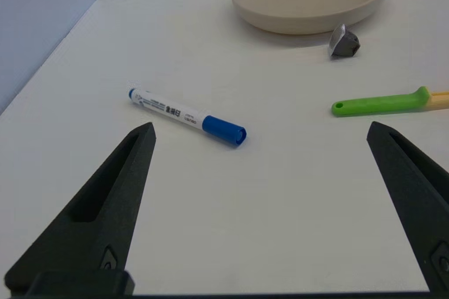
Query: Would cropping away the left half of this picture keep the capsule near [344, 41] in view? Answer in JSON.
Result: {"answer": "yes"}
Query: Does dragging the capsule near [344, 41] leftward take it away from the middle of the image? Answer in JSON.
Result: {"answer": "no"}
